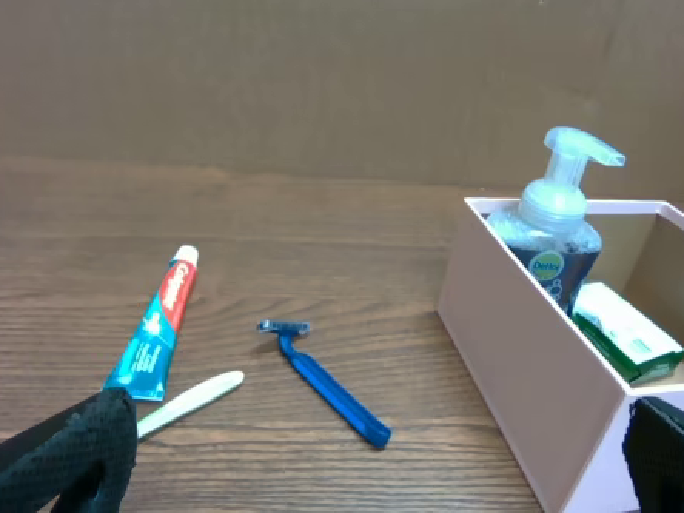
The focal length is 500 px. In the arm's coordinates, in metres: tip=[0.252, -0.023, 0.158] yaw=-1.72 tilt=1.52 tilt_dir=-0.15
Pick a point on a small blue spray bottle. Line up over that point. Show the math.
Small blue spray bottle: pixel (543, 228)
Going straight down, the gripper lands: below the picture
Offset right in the picture ≈ 0.112 m
Offset up in the picture ≈ 0.221 m
Picture right, in the arm's axes = (cos(yaw), sin(yaw)) = (cos(-1.72), sin(-1.72)) = (-0.149, -0.989)
Picture up, in the arm's axes = (-sin(yaw), cos(yaw)) = (0.989, -0.149)
Move = offset right × picture right + offset up × picture up = 0.112 × (-0.149, -0.989) + 0.221 × (0.989, -0.149) = (0.202, -0.144) m
New position = tip + move = (0.252, -0.023) + (0.202, -0.144) = (0.454, -0.167) m
Length of the move = √(0.202² + (-0.144)²) = 0.248 m
Lined up to begin with (within 0.02 m)? 0.248 ≥ 0.02, so no
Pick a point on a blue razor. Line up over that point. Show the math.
Blue razor: pixel (288, 328)
Going straight down, the gripper lands: below the picture
Offset right in the picture ≈ -0.045 m
Offset up in the picture ≈ 0.209 m
Picture right, in the arm's axes = (cos(yaw), sin(yaw)) = (cos(-1.72), sin(-1.72)) = (-0.149, -0.989)
Picture up, in the arm's axes = (-sin(yaw), cos(yaw)) = (0.989, -0.149)
Move = offset right × picture right + offset up × picture up = -0.045 × (-0.149, -0.989) + 0.209 × (0.989, -0.149) = (0.213, 0.013) m
New position = tip + move = (0.252, -0.023) + (0.213, 0.013) = (0.465, -0.010) m
Length of the move = √(0.213² + 0.013²) = 0.213 m
Lined up to begin with (within 0.02 m)? 0.213 ≥ 0.02, so no
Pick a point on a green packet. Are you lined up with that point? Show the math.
Green packet: pixel (638, 348)
Going straight down, the gripper lands: below the picture
Offset right in the picture ≈ 0.208 m
Offset up in the picture ≈ 0.212 m
Picture right, in the arm's axes = (cos(yaw), sin(yaw)) = (cos(-1.72), sin(-1.72)) = (-0.149, -0.989)
Picture up, in the arm's axes = (-sin(yaw), cos(yaw)) = (0.989, -0.149)
Move = offset right × picture right + offset up × picture up = 0.208 × (-0.149, -0.989) + 0.212 × (0.989, -0.149) = (0.179, -0.237) m
New position = tip + move = (0.252, -0.023) + (0.179, -0.237) = (0.431, -0.260) m
Length of the move = √(0.179² + (-0.237)²) = 0.297 m
Lined up (within 0.02 m)? 0.297 ≥ 0.02, so no
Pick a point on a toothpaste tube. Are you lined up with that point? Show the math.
Toothpaste tube: pixel (139, 375)
Going straight down, the gripper lands: below the picture
Offset right in the picture ≈ -0.123 m
Offset up in the picture ≈ 0.150 m
Picture right, in the arm's axes = (cos(yaw), sin(yaw)) = (cos(-1.72), sin(-1.72)) = (-0.149, -0.989)
Picture up, in the arm's axes = (-sin(yaw), cos(yaw)) = (0.989, -0.149)
Move = offset right × picture right + offset up × picture up = -0.123 × (-0.149, -0.989) + 0.150 × (0.989, -0.149) = (0.167, 0.099) m
New position = tip + move = (0.252, -0.023) + (0.167, 0.099) = (0.419, 0.076) m
Length of the move = √(0.167² + 0.099²) = 0.194 m
Lined up (within 0.02 m)? 0.194 ≥ 0.02, so no
